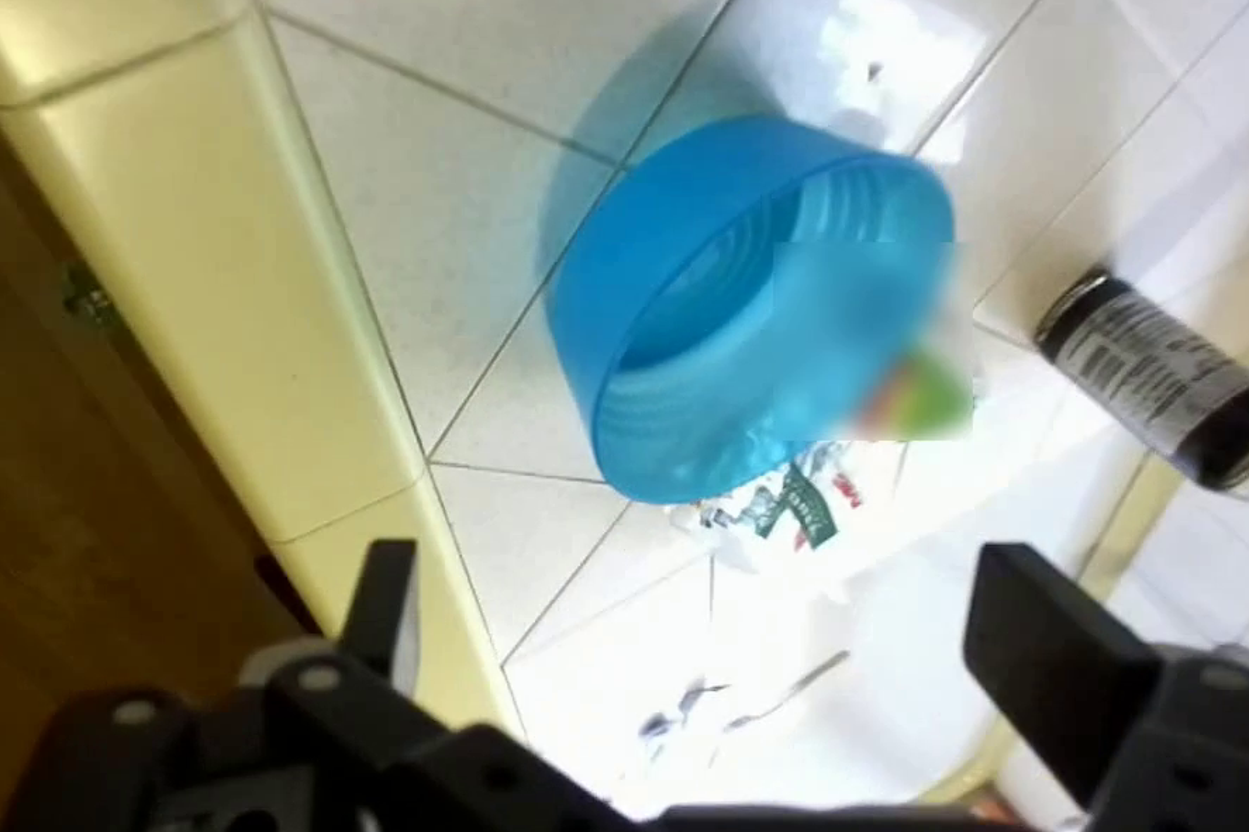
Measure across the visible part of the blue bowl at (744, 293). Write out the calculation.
True size: about 12.3 cm
Opposite edges: (569, 382), (946, 194)
Size in pixels = sqrt((946 - 569)^2 + (382 - 194)^2) = 421 px
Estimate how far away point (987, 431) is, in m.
0.524
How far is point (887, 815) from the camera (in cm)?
9.3
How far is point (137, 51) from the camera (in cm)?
19.4
